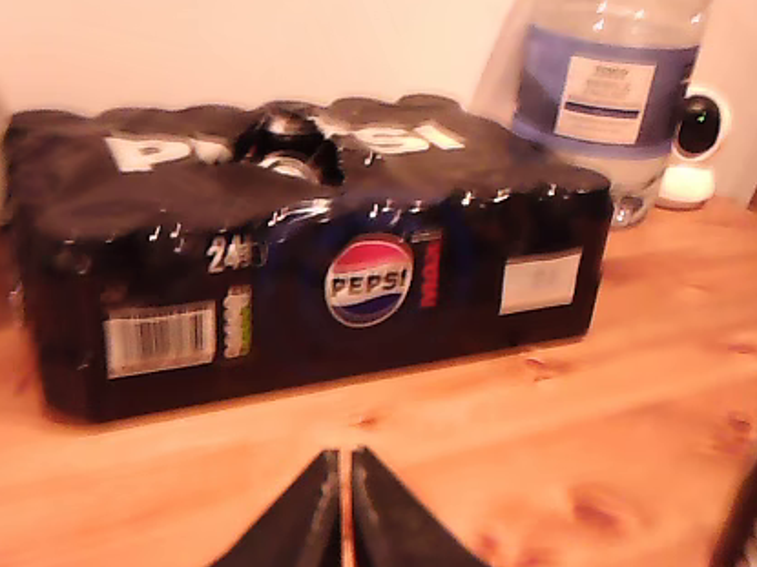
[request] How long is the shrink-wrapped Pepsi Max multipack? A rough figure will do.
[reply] The actual length of the shrink-wrapped Pepsi Max multipack is close to 39 centimetres.
